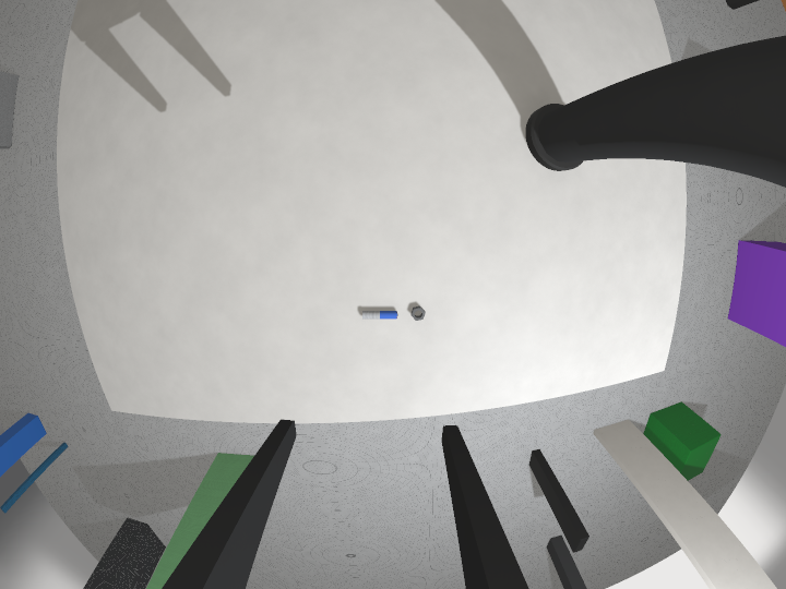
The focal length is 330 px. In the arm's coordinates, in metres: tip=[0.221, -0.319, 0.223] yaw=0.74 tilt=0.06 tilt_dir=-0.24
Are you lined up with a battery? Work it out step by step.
Battery: at (380, 314)
Spot straight below the gripper: (376, 288)
Error right in the picture ~ 0.006 m
Error up in the picture ~ -0.031 m
Picture right, in the arm's axes = (cos(yaw), sin(yaw)) = (cos(0.74), sin(0.74)) = (0.738, 0.674)
Picture up, in the arm's axes = (-sin(yaw), cos(yaw)) = (-0.674, 0.738)
Move = error right * picture right + error up * picture up = 0.006 * (0.738, 0.674) + (-0.031) * (-0.674, 0.738) = (0.025, -0.019) m
Target = tip + move = (0.221, -0.319) + (0.025, -0.019) = (0.246, -0.338) m
Distance to move = sqrt(0.025**2 + (-0.019)**2) = 0.031 m
Lined up (within 0.02 m)? 0.031 >= 0.02, so no
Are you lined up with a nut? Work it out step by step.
Nut: at (418, 309)
Spot straight below the gripper: (376, 288)
Error right in the picture ~ 0.053 m
Error up in the picture ~ -0.024 m
Picture right, in the arm's axes = (cos(yaw), sin(yaw)) = (cos(0.74), sin(0.74)) = (0.738, 0.674)
Picture up, in the arm's axes = (-sin(yaw), cos(yaw)) = (-0.674, 0.738)
Move = error right * picture right + error up * picture up = 0.053 * (0.738, 0.674) + (-0.024) * (-0.674, 0.738) = (0.055, 0.018) m
Target = tip + move = (0.221, -0.319) + (0.055, 0.018) = (0.276, -0.301) m
Distance to move = sqrt(0.055**2 + 0.018**2) = 0.058 m
Lined up (within 0.02 m)? 0.058 >= 0.02, so no
